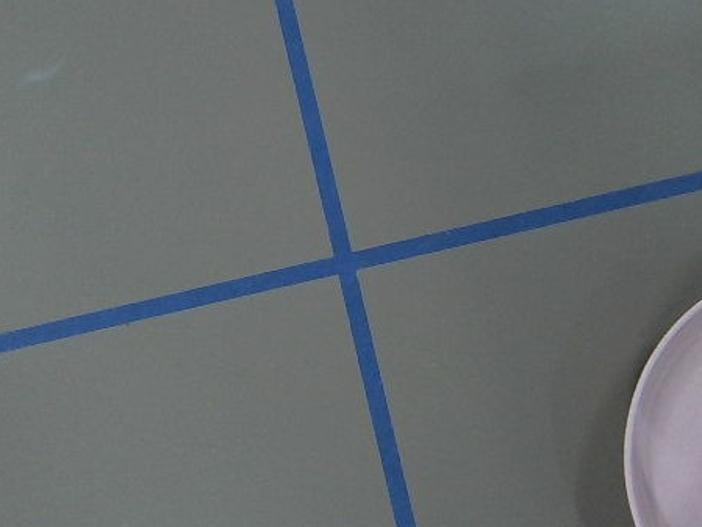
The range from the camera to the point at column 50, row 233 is 38.7 centimetres.
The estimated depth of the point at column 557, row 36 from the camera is 40.2 centimetres.
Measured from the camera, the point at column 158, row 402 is 38.0 centimetres away.
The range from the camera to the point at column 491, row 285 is 38.9 centimetres.
